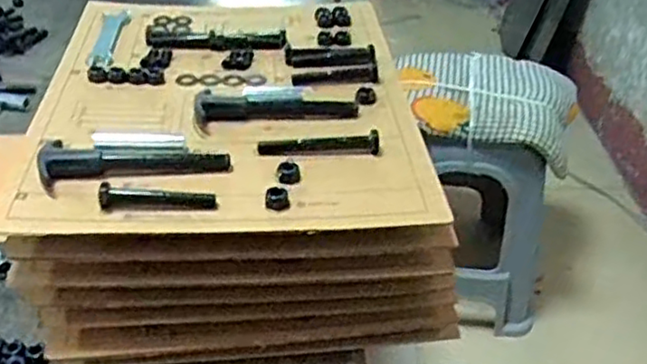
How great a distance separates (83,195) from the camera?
0.456m

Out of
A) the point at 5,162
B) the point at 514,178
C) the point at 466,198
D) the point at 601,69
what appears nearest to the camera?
the point at 5,162

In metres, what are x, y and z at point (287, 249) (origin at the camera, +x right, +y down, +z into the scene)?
(-0.024, 0.045, 0.452)

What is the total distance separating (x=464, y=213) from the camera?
76.35 inches

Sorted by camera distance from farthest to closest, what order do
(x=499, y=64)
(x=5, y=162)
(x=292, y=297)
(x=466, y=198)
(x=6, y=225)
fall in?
1. (x=466, y=198)
2. (x=499, y=64)
3. (x=5, y=162)
4. (x=292, y=297)
5. (x=6, y=225)

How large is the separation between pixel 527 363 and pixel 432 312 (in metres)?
1.198

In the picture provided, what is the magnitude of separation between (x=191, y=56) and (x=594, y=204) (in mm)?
1711

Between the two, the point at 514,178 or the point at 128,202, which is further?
the point at 514,178

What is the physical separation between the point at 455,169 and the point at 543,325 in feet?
1.682

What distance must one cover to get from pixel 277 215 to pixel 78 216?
12.9cm

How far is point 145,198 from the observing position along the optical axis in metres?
0.454

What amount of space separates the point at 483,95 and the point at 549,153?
18.3cm

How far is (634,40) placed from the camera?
222.6 cm

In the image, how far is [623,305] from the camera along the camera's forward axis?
1735 mm

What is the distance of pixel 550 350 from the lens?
5.276ft

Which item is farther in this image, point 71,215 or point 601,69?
point 601,69

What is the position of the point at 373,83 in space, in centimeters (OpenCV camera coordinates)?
(4.3, -8.5, 60.2)

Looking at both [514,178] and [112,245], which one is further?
[514,178]

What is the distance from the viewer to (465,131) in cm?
131.9

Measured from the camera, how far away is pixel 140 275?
45.5cm

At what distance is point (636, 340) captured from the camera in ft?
5.496

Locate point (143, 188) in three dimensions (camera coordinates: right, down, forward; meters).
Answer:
(-0.122, 0.005, 0.460)

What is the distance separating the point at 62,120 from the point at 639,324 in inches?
62.35
